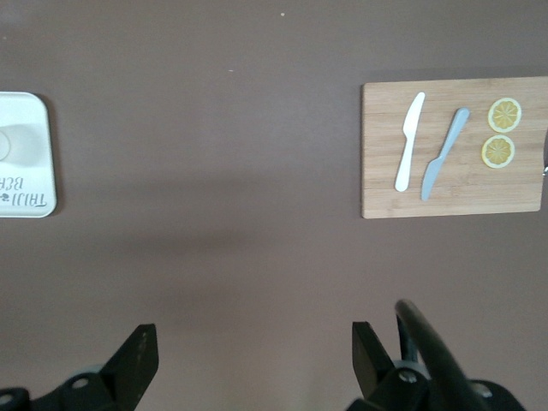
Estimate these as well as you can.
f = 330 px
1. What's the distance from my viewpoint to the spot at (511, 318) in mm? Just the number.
659
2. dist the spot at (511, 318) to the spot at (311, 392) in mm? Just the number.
433
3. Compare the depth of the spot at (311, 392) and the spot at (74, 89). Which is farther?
spot at (311, 392)
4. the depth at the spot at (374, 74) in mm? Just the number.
574
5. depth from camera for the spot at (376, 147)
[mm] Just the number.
583
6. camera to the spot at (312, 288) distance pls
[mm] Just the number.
644
